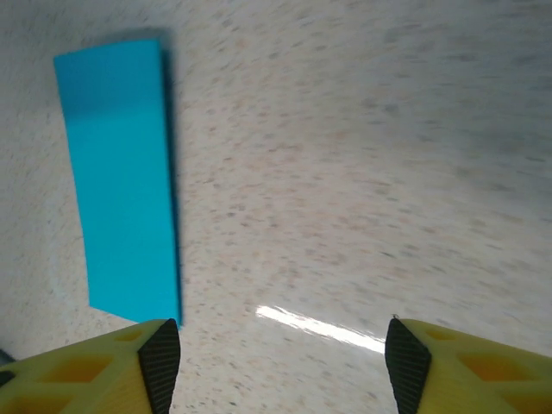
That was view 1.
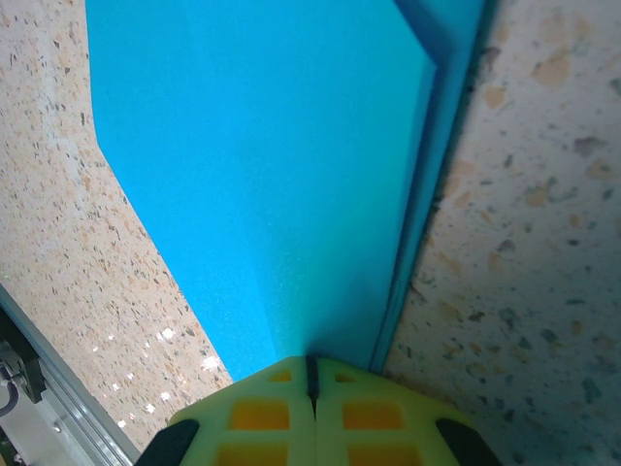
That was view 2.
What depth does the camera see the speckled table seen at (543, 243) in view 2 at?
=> 5.3 centimeters.
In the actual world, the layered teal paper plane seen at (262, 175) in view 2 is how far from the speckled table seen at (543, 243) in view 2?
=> 5.1 centimeters.
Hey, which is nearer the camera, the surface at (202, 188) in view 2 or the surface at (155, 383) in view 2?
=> The surface at (202, 188) in view 2.
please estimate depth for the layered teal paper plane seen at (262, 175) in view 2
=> 7.7 centimeters.
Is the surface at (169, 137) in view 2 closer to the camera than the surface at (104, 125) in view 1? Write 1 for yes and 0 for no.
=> 1
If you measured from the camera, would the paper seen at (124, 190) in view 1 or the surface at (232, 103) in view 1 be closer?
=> The surface at (232, 103) in view 1.
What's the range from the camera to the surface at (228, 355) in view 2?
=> 11.5 centimeters.
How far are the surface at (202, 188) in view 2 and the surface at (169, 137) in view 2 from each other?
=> 1.5 centimeters.
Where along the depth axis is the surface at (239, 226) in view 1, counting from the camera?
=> 20.9 centimeters.
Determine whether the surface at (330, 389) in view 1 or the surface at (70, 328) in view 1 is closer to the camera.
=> The surface at (330, 389) in view 1.
